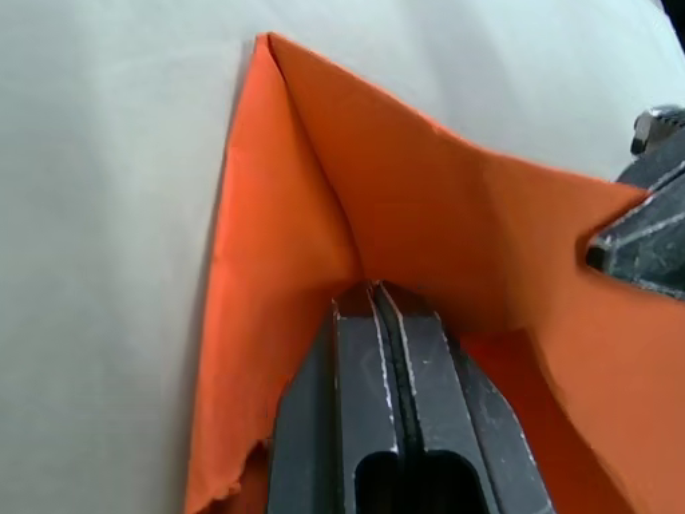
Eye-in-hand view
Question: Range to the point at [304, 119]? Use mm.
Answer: 115mm.

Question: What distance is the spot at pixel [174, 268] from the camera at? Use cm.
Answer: 8.8cm.

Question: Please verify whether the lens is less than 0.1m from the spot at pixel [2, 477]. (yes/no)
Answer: Yes.

